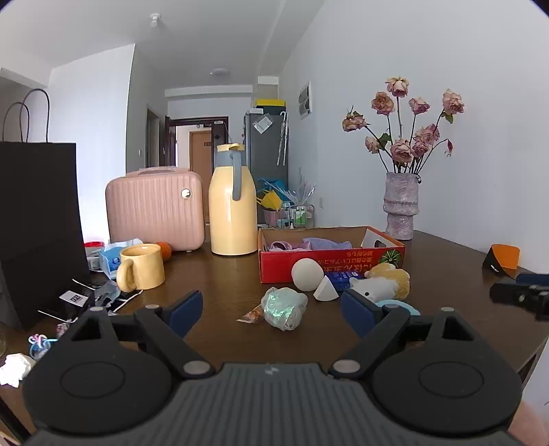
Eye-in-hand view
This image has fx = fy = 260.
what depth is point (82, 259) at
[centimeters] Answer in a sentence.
Point (82, 259) has a depth from the camera of 47 centimeters.
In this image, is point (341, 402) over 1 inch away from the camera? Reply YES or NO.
YES
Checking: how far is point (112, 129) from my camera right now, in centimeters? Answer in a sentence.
Seen from the camera, point (112, 129) lies at a depth of 238 centimeters.
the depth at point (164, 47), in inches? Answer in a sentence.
In camera coordinates, point (164, 47) has a depth of 97 inches.
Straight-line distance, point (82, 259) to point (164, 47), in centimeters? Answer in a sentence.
Point (82, 259) and point (164, 47) are 326 centimeters apart.
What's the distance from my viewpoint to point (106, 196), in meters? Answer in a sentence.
The depth of point (106, 196) is 0.64 meters.
